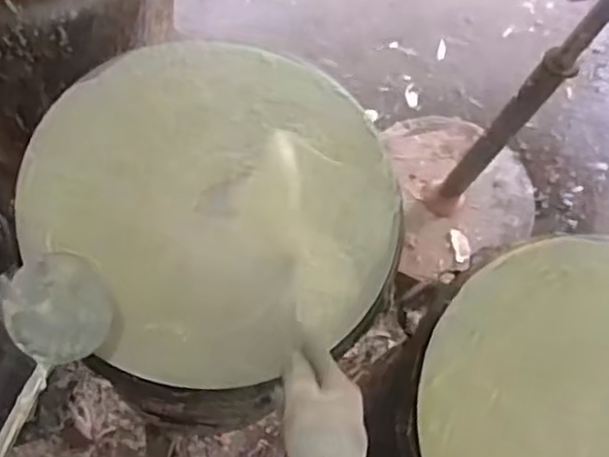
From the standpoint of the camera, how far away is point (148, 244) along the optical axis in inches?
26.97

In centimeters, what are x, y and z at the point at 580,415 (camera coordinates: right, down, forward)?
(26.7, 18.5, 69.0)

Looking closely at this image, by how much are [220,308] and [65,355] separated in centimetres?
17.3

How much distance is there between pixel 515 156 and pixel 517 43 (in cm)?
37.0

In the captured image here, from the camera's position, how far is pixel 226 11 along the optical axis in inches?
71.51

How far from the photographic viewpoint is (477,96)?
6.194 ft

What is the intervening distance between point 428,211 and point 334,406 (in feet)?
3.655

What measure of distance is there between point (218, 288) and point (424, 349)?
0.713ft

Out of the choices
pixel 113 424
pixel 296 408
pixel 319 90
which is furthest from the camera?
pixel 113 424

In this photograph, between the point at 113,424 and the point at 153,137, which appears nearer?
the point at 153,137

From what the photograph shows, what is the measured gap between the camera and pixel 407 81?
72.41 inches

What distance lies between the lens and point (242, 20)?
182.0 centimetres

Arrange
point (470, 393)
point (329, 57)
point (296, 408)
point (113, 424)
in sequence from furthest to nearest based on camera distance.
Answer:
point (329, 57) → point (113, 424) → point (470, 393) → point (296, 408)

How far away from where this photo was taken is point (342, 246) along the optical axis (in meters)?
0.714

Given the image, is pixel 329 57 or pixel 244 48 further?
pixel 329 57

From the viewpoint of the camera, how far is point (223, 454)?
1389 mm

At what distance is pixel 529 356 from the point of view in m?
0.700

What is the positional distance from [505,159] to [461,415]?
117.2cm

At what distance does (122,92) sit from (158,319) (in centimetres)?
24.6

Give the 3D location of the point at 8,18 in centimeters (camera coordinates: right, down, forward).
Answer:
(-34.4, -24.1, 78.7)

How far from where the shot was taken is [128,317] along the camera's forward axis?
2.151 feet

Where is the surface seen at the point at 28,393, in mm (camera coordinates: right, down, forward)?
(-226, 134, 528)

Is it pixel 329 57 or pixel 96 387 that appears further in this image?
pixel 329 57
